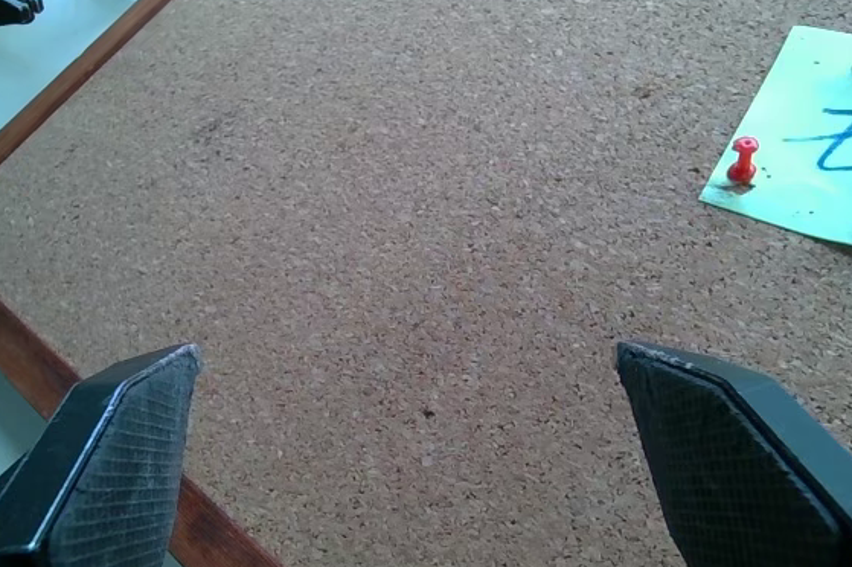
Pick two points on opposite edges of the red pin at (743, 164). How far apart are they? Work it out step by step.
Actual size ≈ 1.4 cm
Opposite edges: (739, 184), (749, 137)
Size in the image = √((749 - 739)² + (184 - 137)²) = 48 px
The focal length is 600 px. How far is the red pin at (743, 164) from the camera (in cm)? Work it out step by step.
Distance = focal length · actual size / size in the image = 600 · 1.4 / 48 = 17.5 cm
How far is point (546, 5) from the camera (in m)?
0.231
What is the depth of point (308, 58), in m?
0.256
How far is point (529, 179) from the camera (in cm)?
19.6
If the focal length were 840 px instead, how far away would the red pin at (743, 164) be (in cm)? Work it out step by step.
Distance = focal length · actual size / size in the image = 840 · 1.4 / 48 = 24.5 cm
